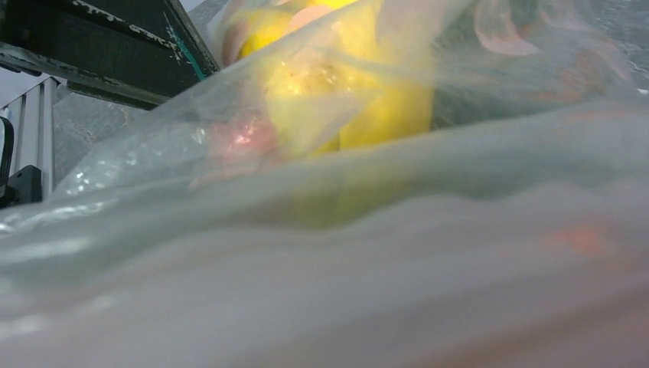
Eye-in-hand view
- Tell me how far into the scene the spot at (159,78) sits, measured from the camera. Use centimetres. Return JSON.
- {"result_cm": 12.5}
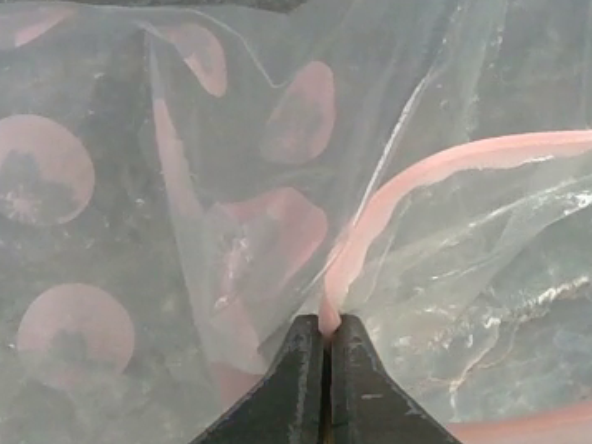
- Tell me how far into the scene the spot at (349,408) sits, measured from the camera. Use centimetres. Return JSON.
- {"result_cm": 9.5}
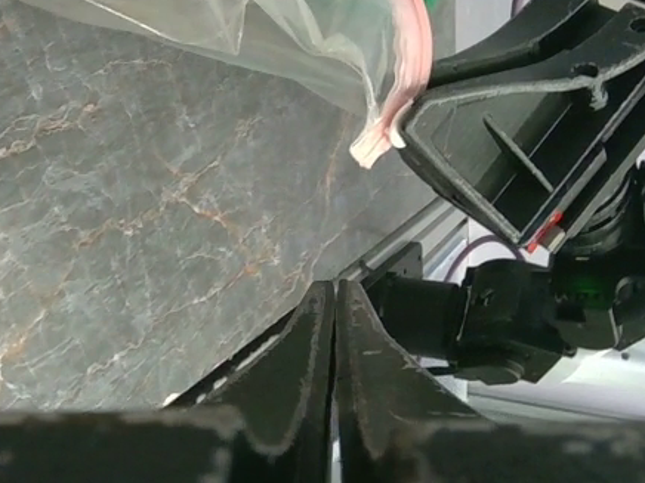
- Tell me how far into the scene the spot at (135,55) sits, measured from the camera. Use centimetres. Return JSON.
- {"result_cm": 26.8}
